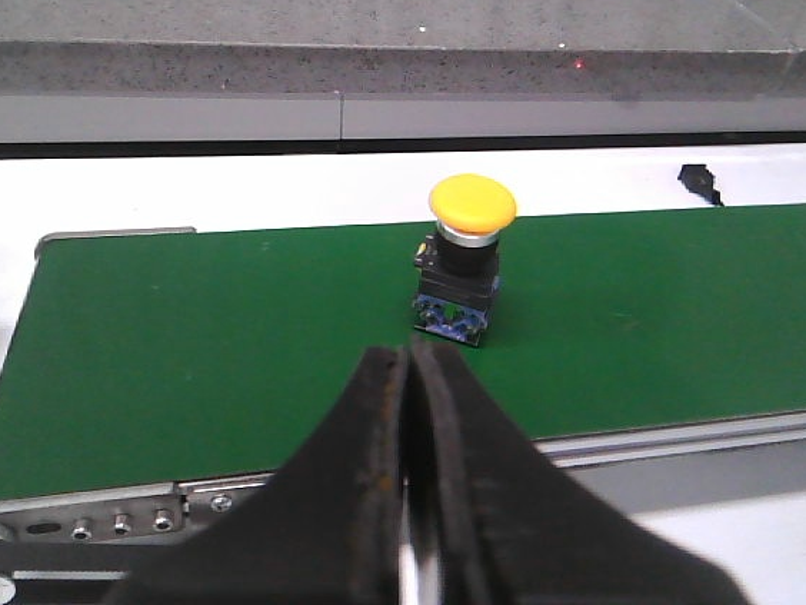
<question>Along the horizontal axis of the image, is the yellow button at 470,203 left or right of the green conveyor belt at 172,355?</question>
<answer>right</answer>
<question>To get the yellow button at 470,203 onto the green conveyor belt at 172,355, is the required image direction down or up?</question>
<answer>down</answer>
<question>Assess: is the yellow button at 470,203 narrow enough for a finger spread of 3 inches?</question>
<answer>yes</answer>
